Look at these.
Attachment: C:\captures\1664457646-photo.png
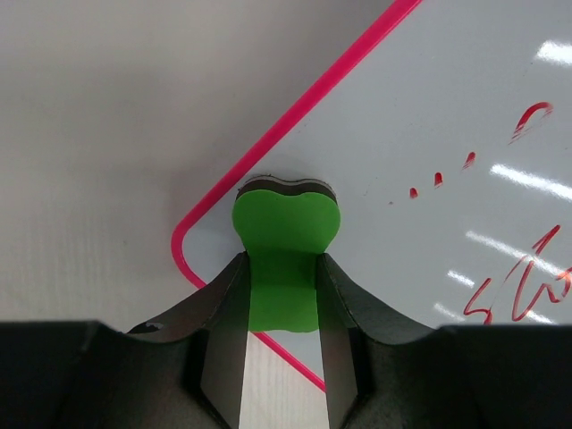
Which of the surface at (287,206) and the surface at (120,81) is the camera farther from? Between the surface at (287,206) and the surface at (120,81), the greater distance from the camera belongs to the surface at (120,81).
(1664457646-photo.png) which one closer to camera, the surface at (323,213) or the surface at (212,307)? Of the surface at (323,213) and the surface at (212,307), the one in front from the camera's view is the surface at (212,307).
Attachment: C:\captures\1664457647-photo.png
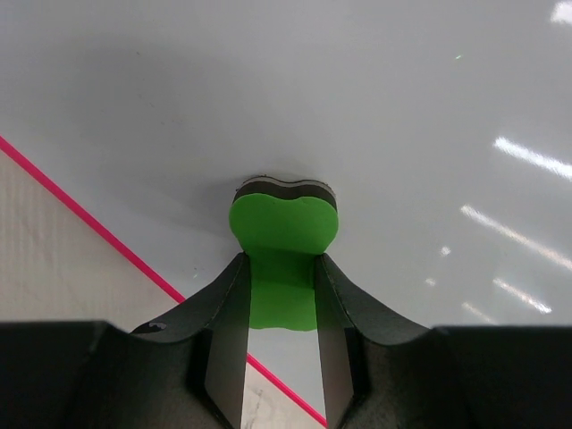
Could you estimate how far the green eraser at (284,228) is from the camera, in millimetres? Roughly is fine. In camera coordinates, the green eraser at (284,228) has a depth of 130mm.
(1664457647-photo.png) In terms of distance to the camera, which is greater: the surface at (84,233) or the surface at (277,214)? Of the two, the surface at (84,233) and the surface at (277,214), the farther is the surface at (84,233).
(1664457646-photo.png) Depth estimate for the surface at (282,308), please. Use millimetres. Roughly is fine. The surface at (282,308) has a depth from the camera of 150mm.
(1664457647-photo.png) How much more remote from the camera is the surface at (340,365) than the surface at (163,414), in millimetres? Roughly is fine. Compared with the surface at (163,414), the surface at (340,365) is farther from the lens by 25mm.
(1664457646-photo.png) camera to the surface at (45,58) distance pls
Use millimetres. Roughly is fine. The camera depth at the surface at (45,58) is 164mm.
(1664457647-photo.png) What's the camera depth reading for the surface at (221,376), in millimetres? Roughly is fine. Along the camera's viewing axis, the surface at (221,376) is 75mm out.
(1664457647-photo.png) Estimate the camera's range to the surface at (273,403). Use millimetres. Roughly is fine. Looking through the camera, the surface at (273,403) is about 219mm away.
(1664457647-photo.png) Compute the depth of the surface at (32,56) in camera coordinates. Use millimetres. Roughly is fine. The surface at (32,56) lies at roughly 146mm from the camera.
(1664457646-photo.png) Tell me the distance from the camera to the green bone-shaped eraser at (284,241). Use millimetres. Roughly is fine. Relative to the camera, the green bone-shaped eraser at (284,241) sits at a depth of 137mm.
